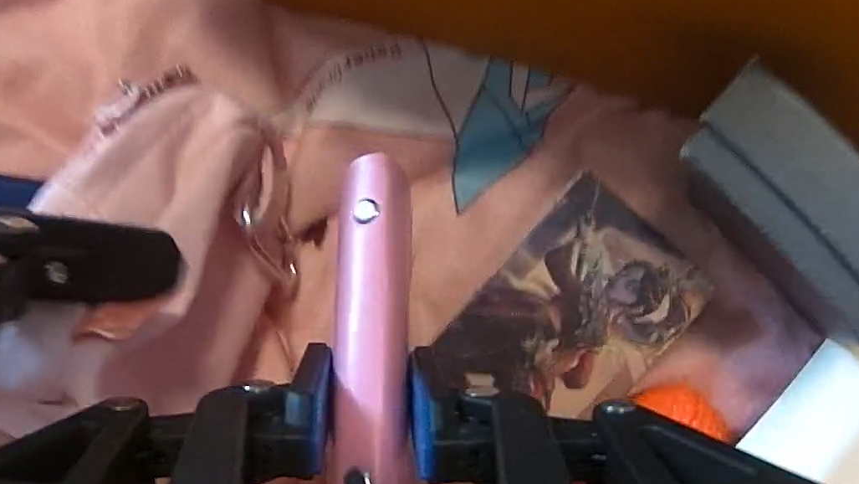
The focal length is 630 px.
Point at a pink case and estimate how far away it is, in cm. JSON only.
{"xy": [374, 318], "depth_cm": 12.2}
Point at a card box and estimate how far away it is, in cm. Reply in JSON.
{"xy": [584, 309], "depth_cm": 17.2}
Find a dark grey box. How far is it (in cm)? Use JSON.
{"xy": [810, 209], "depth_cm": 12.3}
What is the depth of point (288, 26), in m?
0.225
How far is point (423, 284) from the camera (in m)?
0.207
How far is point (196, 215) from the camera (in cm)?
15.3
